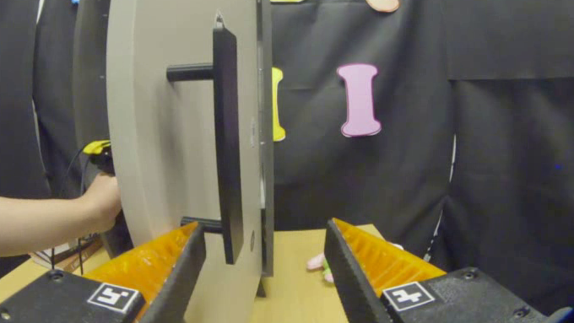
nearest pick (the point at [271, 303], the point at [343, 168])	the point at [271, 303]
the point at [343, 254] depth estimate	5 in
the point at [418, 172] / the point at [343, 168] distance	12 in
depth at the point at [337, 67]	35 in
distance camera to the point at [62, 161]	29 in
